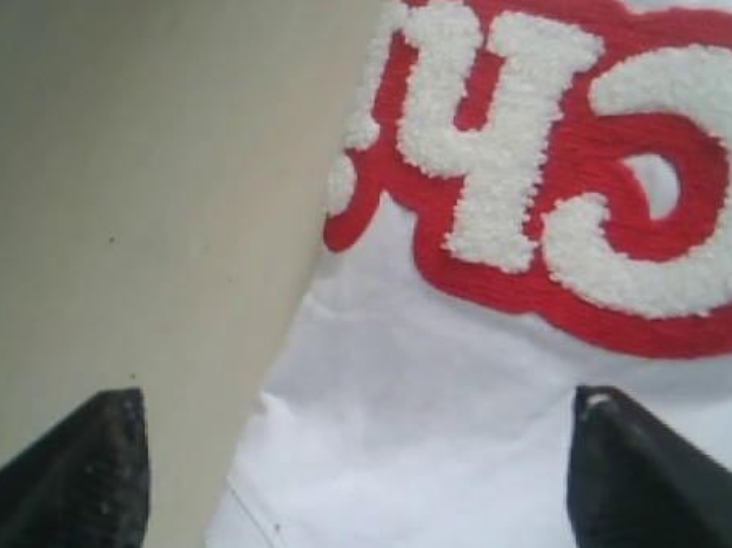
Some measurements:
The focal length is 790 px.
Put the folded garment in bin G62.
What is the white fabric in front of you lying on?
The white fabric is lying on a plain beige surface.
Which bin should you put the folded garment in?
G62
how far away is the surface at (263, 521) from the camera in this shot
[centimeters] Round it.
~27 centimeters
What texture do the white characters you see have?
fuzzy and looped
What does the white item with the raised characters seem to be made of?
fabric
